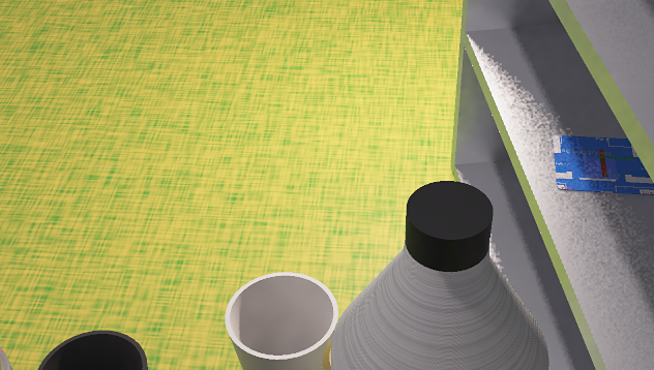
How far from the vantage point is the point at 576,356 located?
2.043ft

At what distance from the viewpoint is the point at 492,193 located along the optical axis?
29.63 inches

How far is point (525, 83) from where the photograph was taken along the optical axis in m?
0.639

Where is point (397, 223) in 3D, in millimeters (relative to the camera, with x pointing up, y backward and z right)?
(-33, -749, 60)

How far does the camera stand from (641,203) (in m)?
0.541

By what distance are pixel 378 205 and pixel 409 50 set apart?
0.244 m

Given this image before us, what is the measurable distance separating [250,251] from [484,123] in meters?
0.225

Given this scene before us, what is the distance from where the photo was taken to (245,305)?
1.941 ft

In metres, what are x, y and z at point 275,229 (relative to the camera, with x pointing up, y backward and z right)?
(-0.038, -0.749, -0.043)

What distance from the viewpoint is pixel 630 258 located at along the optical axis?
507 millimetres

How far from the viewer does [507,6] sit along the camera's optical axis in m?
0.682

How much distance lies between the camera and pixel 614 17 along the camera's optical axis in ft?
1.466

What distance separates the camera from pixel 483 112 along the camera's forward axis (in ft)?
2.451

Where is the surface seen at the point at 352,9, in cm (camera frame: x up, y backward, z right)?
(19.9, -101.2, 2.9)
